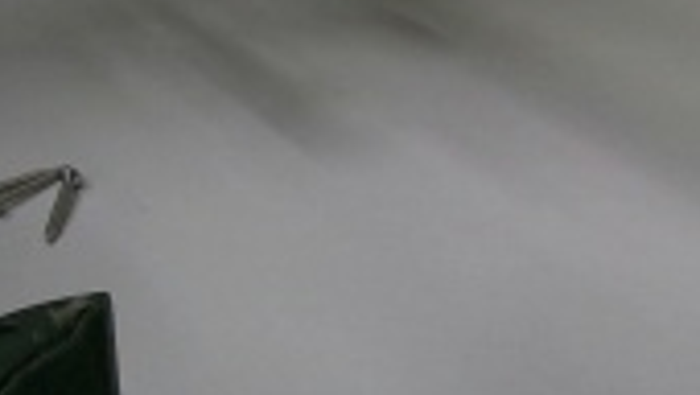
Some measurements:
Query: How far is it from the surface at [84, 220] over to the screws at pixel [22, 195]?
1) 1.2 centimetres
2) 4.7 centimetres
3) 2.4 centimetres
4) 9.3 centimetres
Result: 3) 2.4 centimetres
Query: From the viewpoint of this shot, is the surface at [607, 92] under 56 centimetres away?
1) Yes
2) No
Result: 1) Yes
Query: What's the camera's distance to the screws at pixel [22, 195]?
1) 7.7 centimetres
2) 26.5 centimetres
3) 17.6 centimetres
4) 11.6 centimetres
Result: 2) 26.5 centimetres
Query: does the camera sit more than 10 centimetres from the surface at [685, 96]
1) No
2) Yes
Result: 2) Yes
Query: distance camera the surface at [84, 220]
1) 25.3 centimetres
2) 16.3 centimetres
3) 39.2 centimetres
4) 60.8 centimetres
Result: 1) 25.3 centimetres
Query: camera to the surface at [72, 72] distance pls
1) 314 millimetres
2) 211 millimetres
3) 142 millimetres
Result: 1) 314 millimetres
